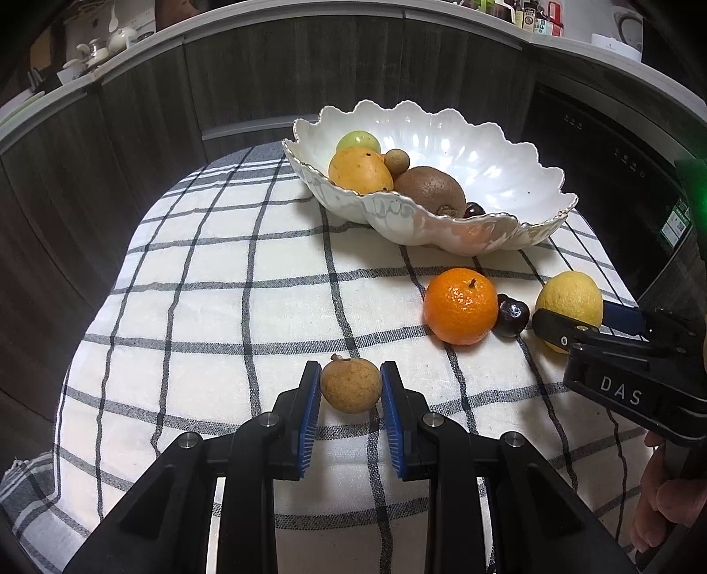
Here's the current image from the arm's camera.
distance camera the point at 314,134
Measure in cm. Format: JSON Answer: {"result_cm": 25.1}
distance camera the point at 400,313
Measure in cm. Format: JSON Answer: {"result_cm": 17.7}
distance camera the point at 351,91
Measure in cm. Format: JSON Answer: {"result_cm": 58.1}
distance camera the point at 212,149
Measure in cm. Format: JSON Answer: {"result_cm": 67.9}
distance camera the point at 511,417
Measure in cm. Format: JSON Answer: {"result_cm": 13.0}
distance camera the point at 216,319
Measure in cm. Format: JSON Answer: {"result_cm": 17.0}
